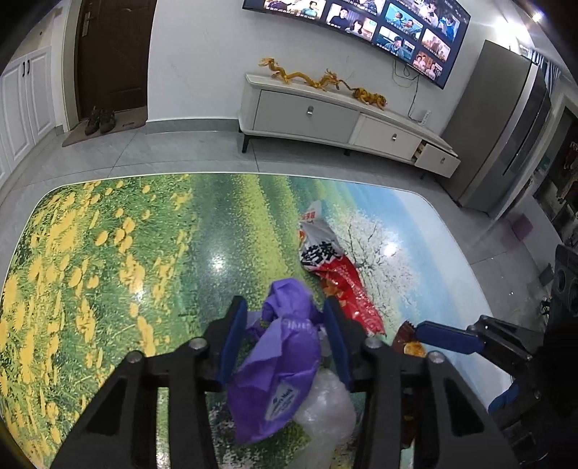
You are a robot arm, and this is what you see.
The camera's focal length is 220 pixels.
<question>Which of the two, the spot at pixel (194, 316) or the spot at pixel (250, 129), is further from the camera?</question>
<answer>The spot at pixel (250, 129)</answer>
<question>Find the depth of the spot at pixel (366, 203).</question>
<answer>0.258 m</answer>
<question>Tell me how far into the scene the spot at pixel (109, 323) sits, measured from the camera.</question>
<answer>0.108 m</answer>
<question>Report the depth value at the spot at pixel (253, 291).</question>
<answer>0.154 m</answer>
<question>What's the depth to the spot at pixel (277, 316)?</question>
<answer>0.103 m</answer>
